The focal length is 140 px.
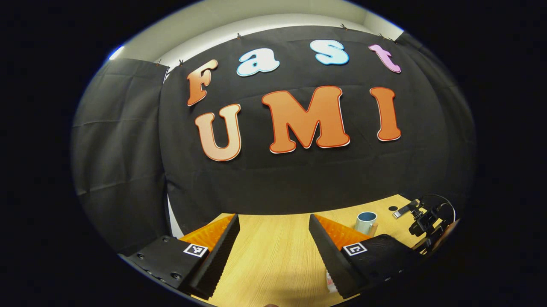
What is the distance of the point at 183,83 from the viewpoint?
2.252ft

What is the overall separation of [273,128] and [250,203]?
0.47 meters

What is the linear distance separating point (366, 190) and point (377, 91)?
58.0cm

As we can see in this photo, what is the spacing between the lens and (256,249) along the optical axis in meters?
0.38

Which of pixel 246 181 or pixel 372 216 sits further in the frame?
pixel 246 181

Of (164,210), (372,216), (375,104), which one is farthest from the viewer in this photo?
(164,210)

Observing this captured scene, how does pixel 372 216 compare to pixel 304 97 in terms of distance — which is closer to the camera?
pixel 372 216

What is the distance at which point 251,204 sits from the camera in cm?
71.5

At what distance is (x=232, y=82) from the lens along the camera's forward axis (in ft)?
2.03

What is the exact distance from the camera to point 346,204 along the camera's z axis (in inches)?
23.44

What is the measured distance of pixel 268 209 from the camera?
0.70m

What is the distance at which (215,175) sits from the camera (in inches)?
29.05

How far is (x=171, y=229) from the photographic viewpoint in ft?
2.15

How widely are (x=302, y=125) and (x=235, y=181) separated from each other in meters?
0.47

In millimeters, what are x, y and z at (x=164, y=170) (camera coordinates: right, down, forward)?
(-806, 124, 780)

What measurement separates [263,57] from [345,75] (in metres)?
0.44

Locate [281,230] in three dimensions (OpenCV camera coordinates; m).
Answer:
(0.038, 0.355, 0.499)

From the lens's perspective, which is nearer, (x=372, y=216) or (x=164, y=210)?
(x=372, y=216)

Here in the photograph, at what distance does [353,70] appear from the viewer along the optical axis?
1.534ft

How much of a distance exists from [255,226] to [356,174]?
21.71 inches

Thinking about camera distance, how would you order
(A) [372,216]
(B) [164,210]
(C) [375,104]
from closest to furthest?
(A) [372,216]
(C) [375,104]
(B) [164,210]

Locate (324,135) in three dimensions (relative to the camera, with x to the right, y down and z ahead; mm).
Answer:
(226, -101, 563)

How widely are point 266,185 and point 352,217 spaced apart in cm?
46.0
